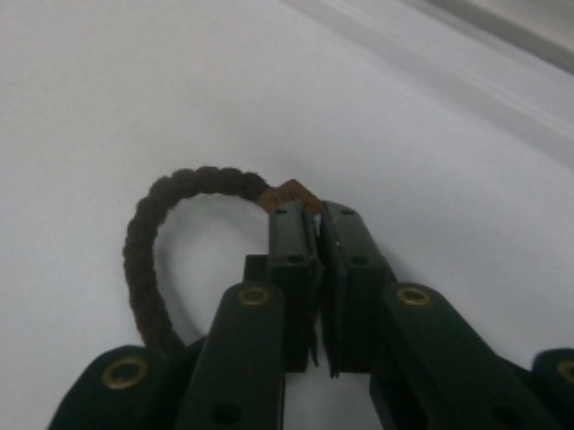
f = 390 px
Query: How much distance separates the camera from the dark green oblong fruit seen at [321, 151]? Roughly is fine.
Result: not in view
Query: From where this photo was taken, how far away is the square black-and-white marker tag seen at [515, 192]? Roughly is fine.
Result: not in this picture
